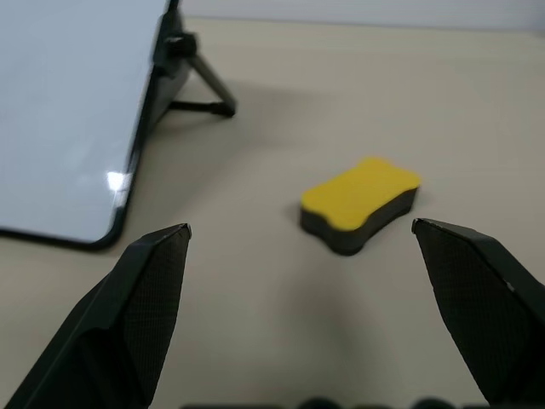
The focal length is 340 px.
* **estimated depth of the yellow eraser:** 171 mm
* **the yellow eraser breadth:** 37 mm
